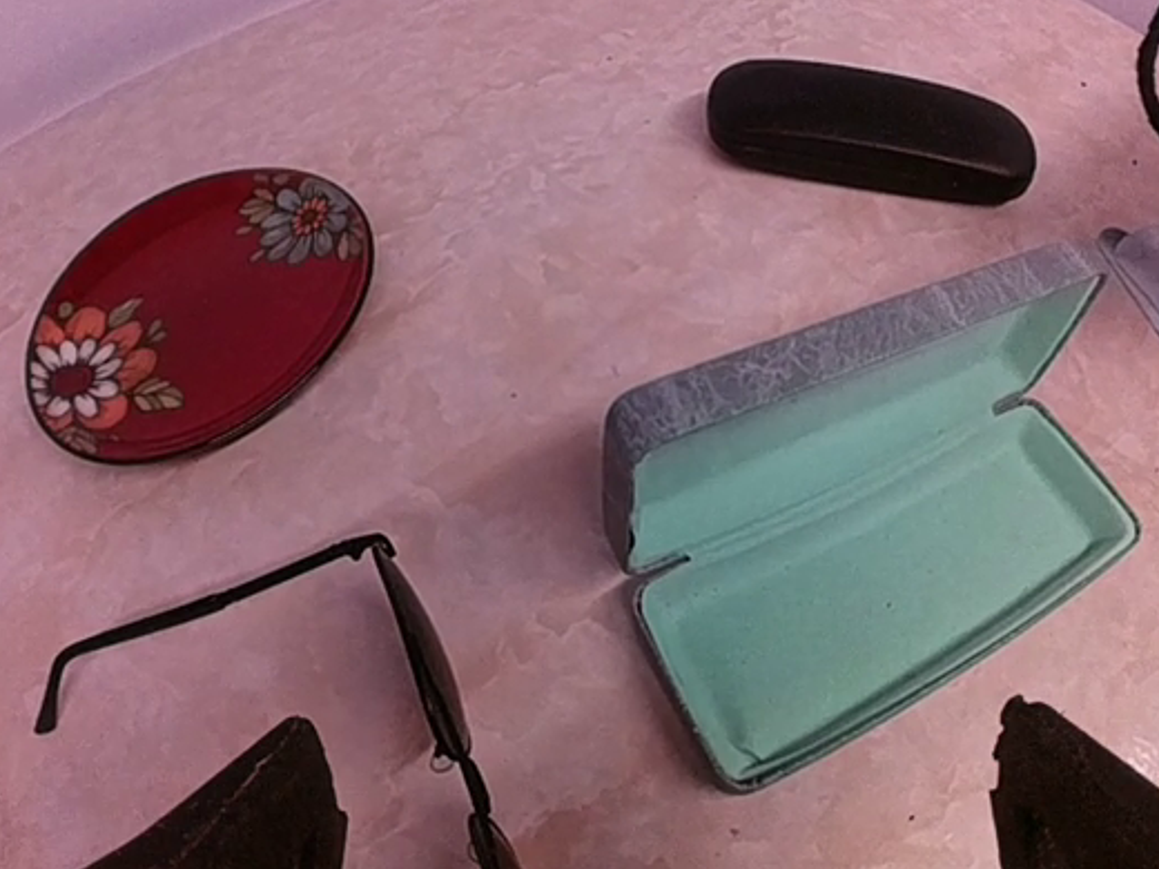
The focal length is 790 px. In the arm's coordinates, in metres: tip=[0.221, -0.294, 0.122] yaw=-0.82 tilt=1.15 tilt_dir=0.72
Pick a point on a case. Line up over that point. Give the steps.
Case: at (848, 506)
Where the gripper would land: (647, 846)
Gap right in the picture ≈ 0.064 m
Gap up in the picture ≈ 0.099 m
Picture right, in the arm's axes = (cos(yaw), sin(yaw)) = (cos(-0.82), sin(-0.82)) = (0.682, -0.731)
Picture up, in the arm's axes = (-sin(yaw), cos(yaw)) = (0.731, 0.682)
Move = gap right * picture right + gap up * picture up = 0.064 * (0.682, -0.731) + 0.099 * (0.731, 0.682) = (0.116, 0.021) m
New position = tip + move = (0.221, -0.294) + (0.116, 0.021) = (0.337, -0.273) m
Length of the move = sqrt(0.116^2 + 0.021^2) = 0.118 m
Lined up before the move (within 0.02 m)? 0.118 >= 0.02, so no
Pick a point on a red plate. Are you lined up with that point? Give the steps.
Red plate: at (210, 301)
Where the gripper would land: (647, 846)
Gap right in the picture ≈ -0.177 m
Gap up in the picture ≈ 0.190 m
Picture right, in the arm's axes = (cos(yaw), sin(yaw)) = (cos(-0.82), sin(-0.82)) = (0.682, -0.731)
Picture up, in the arm's axes = (-sin(yaw), cos(yaw)) = (0.731, 0.682)
Move = gap right * picture right + gap up * picture up = -0.177 * (0.682, -0.731) + 0.190 * (0.731, 0.682) = (0.018, 0.259) m
New position = tip + move = (0.221, -0.294) + (0.018, 0.259) = (0.239, -0.035) m
Length of the move = sqrt(0.018^2 + 0.259^2) = 0.260 m
Lined up (within 0.02 m)? 0.260 >= 0.02, so no
